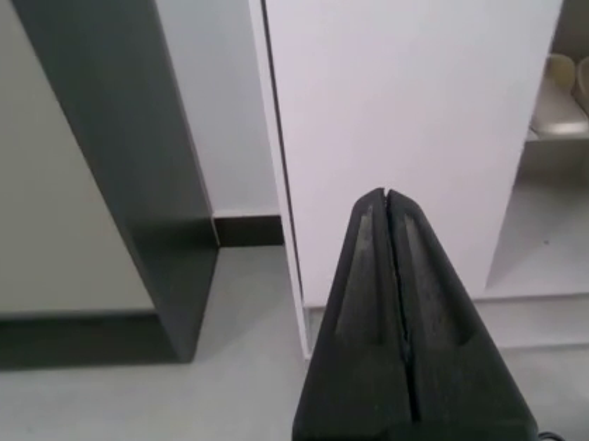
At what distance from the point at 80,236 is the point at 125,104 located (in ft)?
0.52

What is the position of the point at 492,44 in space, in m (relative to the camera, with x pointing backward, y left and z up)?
(-0.362, -0.166, 0.148)

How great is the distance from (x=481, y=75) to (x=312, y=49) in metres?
0.15

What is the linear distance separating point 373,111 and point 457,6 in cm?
11.1

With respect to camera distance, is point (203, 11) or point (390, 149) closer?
point (390, 149)

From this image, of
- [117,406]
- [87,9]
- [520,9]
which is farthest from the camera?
[117,406]

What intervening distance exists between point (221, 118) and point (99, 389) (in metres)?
0.44

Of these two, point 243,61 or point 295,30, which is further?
point 243,61

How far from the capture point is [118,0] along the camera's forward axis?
0.53 meters

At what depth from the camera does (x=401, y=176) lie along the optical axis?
1.496 ft

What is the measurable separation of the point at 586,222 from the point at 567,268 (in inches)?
4.25

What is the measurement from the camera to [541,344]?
624 mm

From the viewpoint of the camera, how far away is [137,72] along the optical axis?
1.880 feet

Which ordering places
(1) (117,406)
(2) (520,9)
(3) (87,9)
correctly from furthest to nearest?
(1) (117,406) > (3) (87,9) > (2) (520,9)

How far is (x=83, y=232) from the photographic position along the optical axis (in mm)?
530

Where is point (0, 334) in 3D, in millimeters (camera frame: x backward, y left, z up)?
(-749, 447, -177)

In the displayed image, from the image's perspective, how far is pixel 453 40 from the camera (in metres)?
0.36

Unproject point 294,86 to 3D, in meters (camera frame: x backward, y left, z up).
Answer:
(-0.405, -0.001, 0.119)

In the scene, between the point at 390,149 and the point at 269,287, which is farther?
the point at 269,287

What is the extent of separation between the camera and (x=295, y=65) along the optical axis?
393 mm

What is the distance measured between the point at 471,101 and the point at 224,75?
40.5cm

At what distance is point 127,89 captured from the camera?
21.55 inches

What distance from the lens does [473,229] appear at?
493 millimetres
